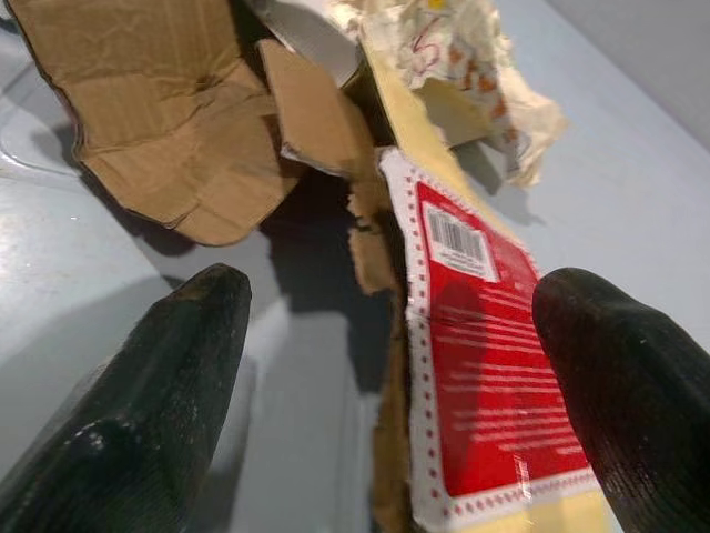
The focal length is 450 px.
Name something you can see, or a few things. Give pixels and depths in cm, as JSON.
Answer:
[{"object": "red wrapper", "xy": [489, 362], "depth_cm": 11.3}]

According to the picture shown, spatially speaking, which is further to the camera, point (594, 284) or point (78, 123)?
point (78, 123)

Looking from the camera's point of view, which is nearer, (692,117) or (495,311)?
(495,311)

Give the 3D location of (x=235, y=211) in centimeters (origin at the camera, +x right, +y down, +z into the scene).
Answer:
(-3.0, -1.2, 11.5)

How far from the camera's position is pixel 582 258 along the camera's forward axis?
0.232 m

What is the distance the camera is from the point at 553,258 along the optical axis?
0.719ft

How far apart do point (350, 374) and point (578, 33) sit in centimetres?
57.8

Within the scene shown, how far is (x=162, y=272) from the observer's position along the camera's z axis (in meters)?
0.115

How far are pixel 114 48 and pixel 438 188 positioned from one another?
0.096 meters

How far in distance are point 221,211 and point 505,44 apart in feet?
0.483

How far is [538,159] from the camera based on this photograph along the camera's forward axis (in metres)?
0.209

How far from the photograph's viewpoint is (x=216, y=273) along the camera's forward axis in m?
0.094

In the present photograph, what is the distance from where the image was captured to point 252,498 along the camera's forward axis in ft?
0.316

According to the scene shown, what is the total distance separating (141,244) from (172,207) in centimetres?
1.4

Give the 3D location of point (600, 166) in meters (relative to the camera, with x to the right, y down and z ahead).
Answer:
(0.175, -0.066, 0.318)

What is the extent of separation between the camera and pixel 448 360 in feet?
0.341

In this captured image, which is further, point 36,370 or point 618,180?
point 618,180

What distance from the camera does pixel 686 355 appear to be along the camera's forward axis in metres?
0.064
